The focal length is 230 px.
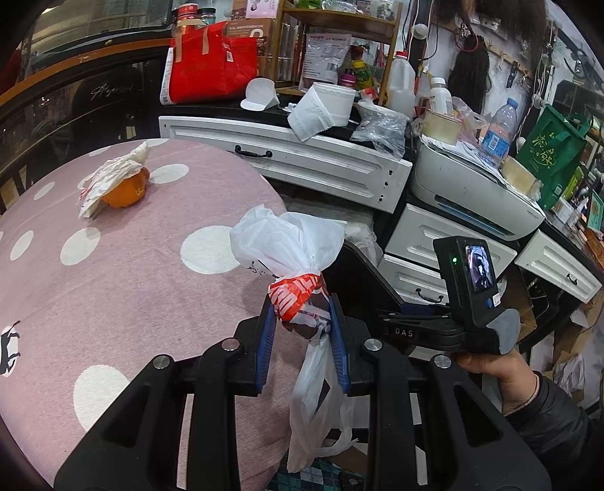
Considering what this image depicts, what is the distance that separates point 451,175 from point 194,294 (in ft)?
1.698

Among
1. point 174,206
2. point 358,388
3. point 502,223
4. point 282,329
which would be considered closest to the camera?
point 358,388

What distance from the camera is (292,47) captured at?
66.6 centimetres

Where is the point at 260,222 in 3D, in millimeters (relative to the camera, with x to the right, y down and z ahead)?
(-25, -13, 133)

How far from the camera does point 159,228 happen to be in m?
0.227

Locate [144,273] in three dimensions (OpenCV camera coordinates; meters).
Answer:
(-0.151, 0.027, 0.182)

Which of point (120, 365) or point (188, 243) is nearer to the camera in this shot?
point (120, 365)

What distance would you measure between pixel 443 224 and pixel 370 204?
0.674ft

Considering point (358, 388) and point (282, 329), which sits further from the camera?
point (282, 329)

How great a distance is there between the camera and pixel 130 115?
88.9 cm

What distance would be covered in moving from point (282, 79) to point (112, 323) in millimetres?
944

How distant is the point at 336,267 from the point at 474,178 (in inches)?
15.12

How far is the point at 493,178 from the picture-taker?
374 millimetres

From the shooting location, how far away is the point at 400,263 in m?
0.644

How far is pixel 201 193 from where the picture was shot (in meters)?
0.285

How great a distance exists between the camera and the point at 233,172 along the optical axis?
13.16 inches

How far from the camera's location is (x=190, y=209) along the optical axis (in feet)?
0.844

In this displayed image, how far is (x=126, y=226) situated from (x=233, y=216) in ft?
0.459

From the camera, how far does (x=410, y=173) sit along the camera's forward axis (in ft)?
1.653

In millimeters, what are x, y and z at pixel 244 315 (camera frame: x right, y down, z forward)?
(-46, 56, 173)

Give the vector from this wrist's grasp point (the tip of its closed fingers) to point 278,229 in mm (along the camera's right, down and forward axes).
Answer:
(-14, -43, 2)

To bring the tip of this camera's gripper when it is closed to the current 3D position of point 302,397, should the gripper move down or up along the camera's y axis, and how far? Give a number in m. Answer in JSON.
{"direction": "down", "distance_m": 0.045}

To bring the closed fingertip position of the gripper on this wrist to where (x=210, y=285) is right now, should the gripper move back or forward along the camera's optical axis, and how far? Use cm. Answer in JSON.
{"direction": "forward", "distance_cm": 5.7}

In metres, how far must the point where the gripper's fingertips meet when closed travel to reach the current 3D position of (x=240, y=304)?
0.072

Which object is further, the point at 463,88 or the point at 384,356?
the point at 463,88

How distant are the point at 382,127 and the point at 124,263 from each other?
48.9cm

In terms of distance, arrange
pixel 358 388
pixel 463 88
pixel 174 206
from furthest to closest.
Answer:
1. pixel 463 88
2. pixel 174 206
3. pixel 358 388
